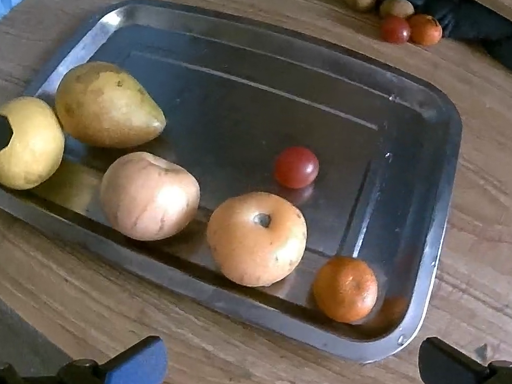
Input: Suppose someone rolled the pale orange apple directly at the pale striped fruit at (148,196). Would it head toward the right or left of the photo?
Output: left
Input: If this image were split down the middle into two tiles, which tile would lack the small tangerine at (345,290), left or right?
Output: left
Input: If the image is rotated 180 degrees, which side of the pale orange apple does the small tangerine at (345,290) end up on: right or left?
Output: left
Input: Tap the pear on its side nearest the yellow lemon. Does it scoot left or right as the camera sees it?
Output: right
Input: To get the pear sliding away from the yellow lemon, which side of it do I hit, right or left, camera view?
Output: left
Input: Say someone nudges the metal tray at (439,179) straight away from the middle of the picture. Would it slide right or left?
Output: right
